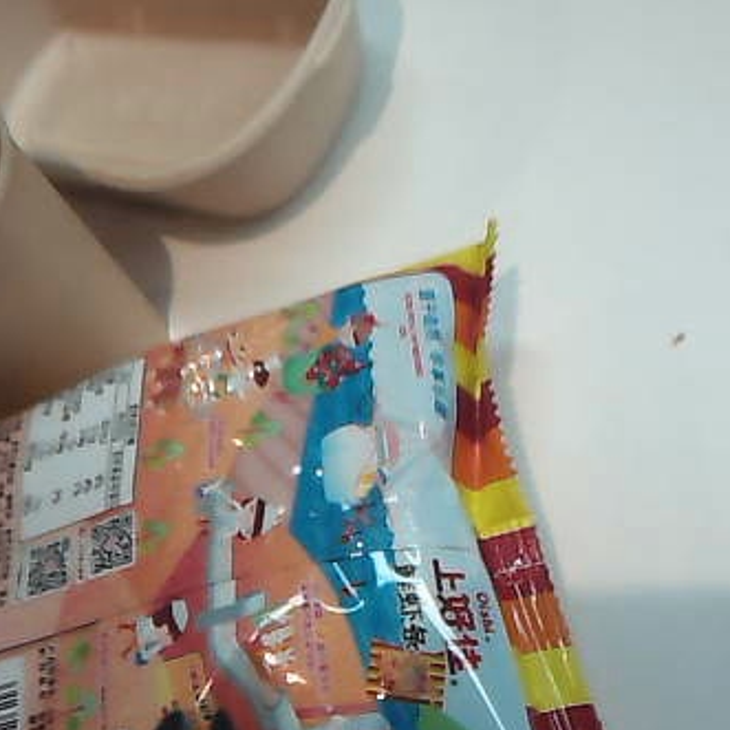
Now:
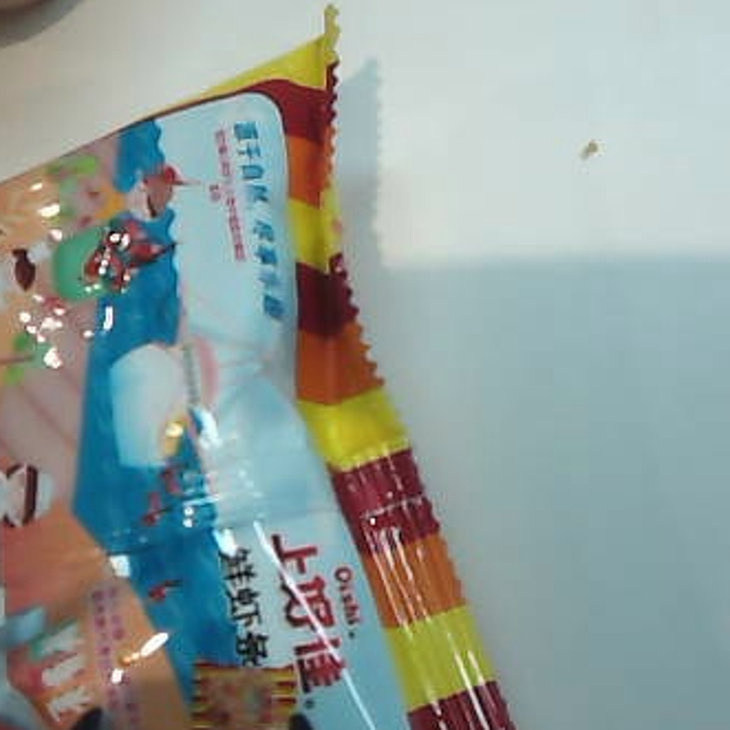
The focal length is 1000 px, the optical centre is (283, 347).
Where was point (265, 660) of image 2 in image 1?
[423, 646]
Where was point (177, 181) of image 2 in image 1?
[375, 323]
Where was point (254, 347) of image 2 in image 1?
[426, 433]
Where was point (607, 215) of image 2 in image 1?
[694, 386]
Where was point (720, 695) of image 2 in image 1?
out of view
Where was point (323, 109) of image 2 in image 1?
[482, 286]
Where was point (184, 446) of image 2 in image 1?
[373, 491]
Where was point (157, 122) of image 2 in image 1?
[363, 286]
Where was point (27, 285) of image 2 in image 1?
[262, 384]
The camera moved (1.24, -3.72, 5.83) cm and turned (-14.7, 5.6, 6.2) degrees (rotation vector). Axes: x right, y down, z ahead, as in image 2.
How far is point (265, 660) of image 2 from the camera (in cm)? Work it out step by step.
In image 1: (423, 646)
Lens distortion: small
With the camera's turn undone = (423, 646) rotated by (14.7, -5.6, -6.2) degrees = (337, 369)
Shift in y = 369 - 660 = -291 px
Pixels from centre = 369 - 347 = 22 px
Depth = (focal length * move down - pixels from centre * move ahead) / shift = (1000 * (-3.72) - 22 * 5.83) / (-291) = (-3720 - 128.26) / (-291) = -3848.26 / (-291) = 13.2 cm
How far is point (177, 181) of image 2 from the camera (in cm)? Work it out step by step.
In image 1: (375, 323)
Lens distortion: small
With the camera's turn undone = (375, 323) rotated by (14.7, -5.6, -6.2) degrees = (261, 55)
Shift in y = 55 - 181 = -126 px
Pixels from centre = 55 - 347 = -292 px
Depth = (focal length * move down - pixels from centre * move ahead) / shift = (1000 * (-3.72) - (-292) * 5.83) / (-126) = (-3720 - (-1702.36)) / (-126) = -2017.64 / (-126) = 16.0 cm
